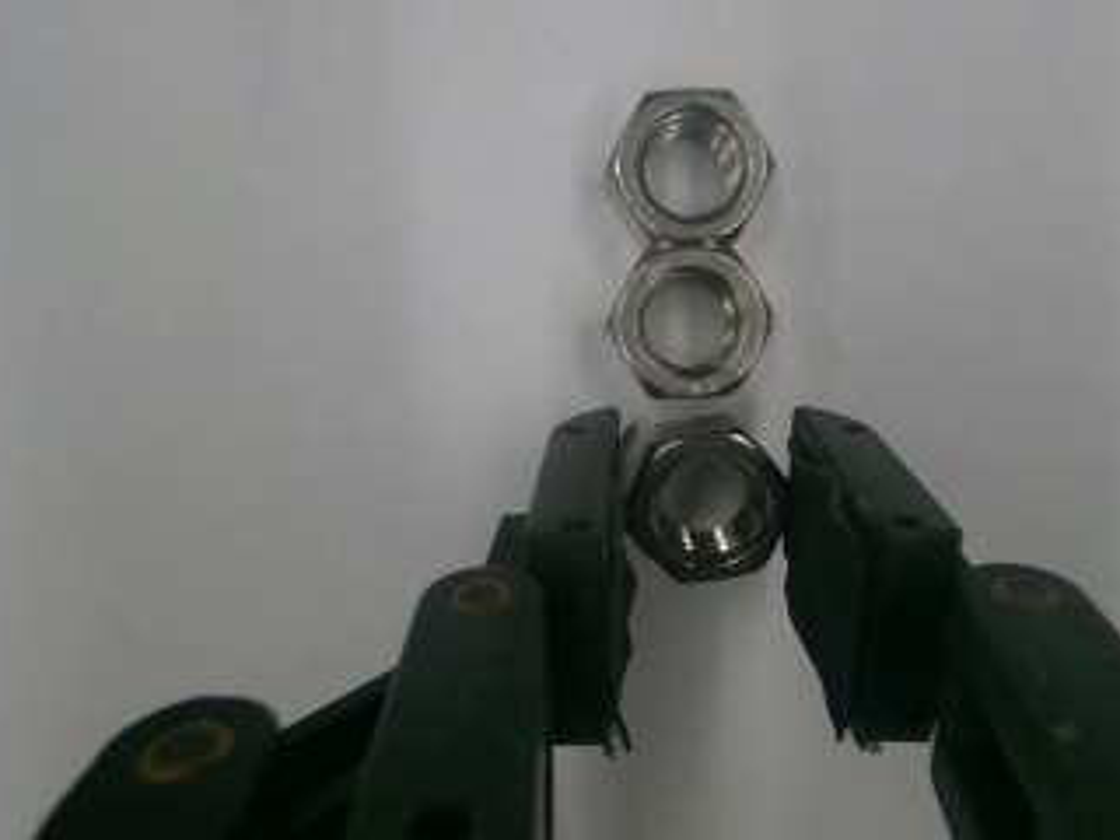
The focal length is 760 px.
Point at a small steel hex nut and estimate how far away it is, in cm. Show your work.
Location: (698, 117)
Edge pixels: (610, 164), (771, 164)
Size in pixels = 771 - 610 = 161 px
True size ~ 2.2 cm
Distance = focal length * true size / size in pixels = 760 * 2.2 / 161 = 10.4 cm
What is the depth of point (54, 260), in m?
0.113
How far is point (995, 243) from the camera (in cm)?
11.8
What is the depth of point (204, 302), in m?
0.114
